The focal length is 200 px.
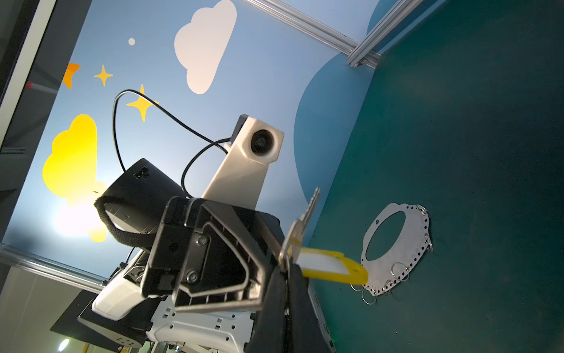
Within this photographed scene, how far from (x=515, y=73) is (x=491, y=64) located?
47mm

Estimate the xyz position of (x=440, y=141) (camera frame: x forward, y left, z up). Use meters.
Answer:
(0.317, -0.250, 0.030)

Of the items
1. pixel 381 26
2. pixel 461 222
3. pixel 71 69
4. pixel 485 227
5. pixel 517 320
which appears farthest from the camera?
pixel 71 69

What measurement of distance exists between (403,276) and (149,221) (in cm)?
33.7

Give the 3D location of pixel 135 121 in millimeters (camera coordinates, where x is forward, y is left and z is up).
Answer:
(663, 499, 124)

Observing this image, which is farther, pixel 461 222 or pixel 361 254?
pixel 361 254

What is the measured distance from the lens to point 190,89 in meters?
0.674

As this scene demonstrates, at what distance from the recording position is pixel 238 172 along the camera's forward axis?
161 mm

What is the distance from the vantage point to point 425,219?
29.0cm

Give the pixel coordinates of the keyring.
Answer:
(406, 244)

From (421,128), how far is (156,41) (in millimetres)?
805

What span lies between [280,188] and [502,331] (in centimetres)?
57.9

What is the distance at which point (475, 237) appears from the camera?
22.3cm

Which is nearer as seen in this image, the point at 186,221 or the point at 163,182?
the point at 186,221

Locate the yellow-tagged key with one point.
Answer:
[304,214]

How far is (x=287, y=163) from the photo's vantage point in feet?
2.339

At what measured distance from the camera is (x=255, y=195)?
16.9 cm

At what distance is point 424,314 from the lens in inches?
9.64

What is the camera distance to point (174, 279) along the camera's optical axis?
14.3 cm
